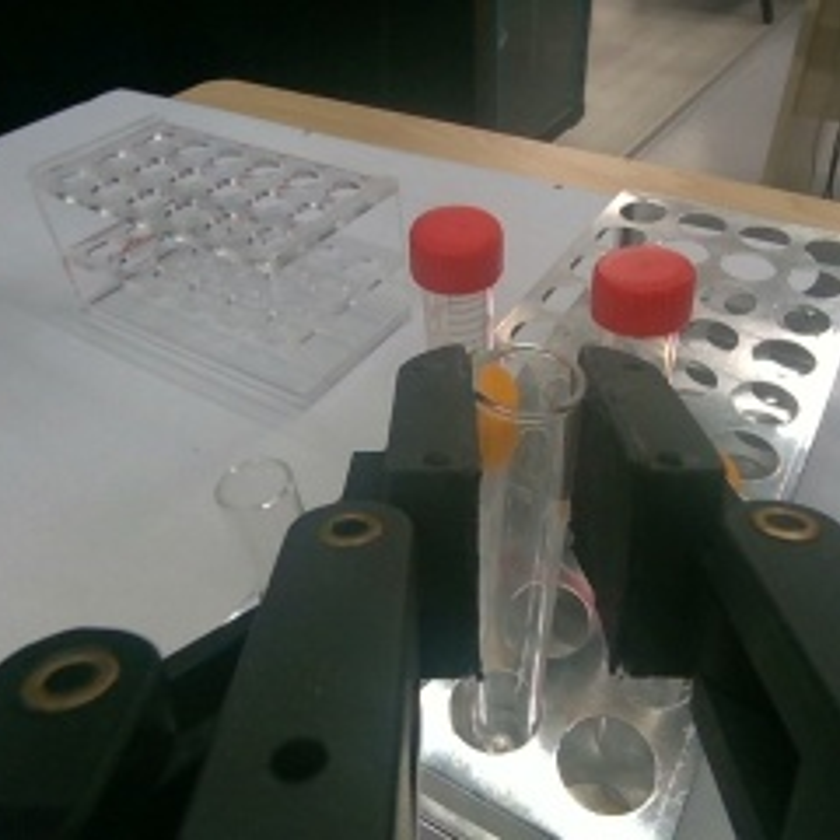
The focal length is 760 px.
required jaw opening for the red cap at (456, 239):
20 millimetres
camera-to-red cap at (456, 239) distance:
165 millimetres
